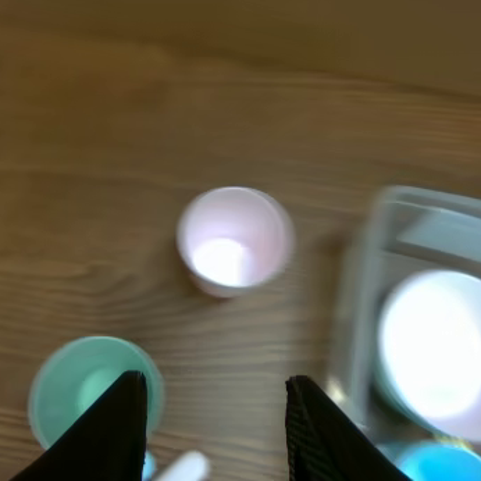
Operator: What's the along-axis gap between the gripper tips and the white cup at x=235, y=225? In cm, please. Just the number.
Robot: 25.8
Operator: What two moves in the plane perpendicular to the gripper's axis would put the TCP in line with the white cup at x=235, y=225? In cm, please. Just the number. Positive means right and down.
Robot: [+1.3, +8.3]
